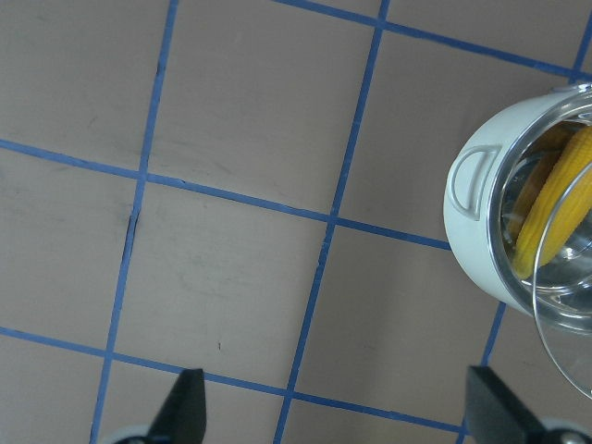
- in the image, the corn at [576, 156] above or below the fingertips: Above
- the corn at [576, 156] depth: 443 mm
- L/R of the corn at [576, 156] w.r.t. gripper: Right
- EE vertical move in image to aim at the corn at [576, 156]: Up
